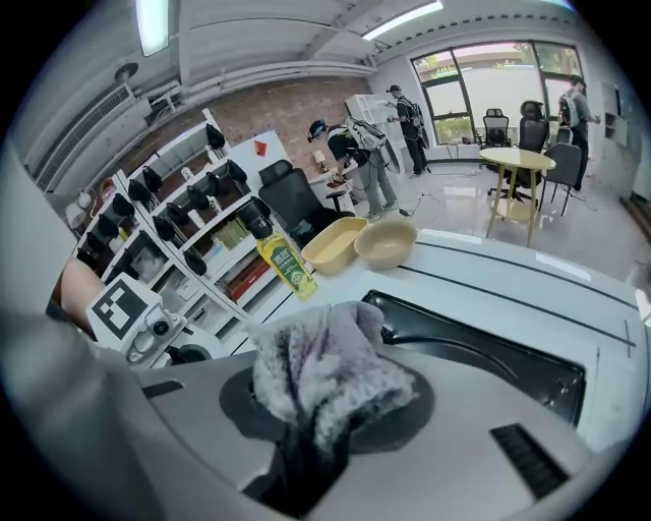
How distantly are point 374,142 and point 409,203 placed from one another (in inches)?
41.84

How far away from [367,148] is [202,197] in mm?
1770

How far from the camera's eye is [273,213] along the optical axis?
1642mm

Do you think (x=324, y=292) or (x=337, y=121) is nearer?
(x=324, y=292)

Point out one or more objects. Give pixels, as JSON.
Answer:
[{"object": "grey fluffy cloth", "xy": [327, 383]}]

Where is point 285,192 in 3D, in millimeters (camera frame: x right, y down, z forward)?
(-440, -730, 1469)

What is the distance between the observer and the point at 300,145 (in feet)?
7.214

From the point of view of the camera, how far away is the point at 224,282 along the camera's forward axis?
1914 millimetres

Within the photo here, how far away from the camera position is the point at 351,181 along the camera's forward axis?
210.3cm

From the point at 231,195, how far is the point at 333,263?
5.530 feet

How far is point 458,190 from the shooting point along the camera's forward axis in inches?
70.89

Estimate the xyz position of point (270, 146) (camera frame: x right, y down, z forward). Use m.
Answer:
(-0.652, -1.325, 1.422)

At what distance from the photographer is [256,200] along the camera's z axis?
4.805 ft

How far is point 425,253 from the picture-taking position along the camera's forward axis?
27.0 centimetres

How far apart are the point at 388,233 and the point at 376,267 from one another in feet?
0.281

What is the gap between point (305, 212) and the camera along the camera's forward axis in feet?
5.175

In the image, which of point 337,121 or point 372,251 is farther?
point 337,121

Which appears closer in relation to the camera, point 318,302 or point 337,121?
point 318,302
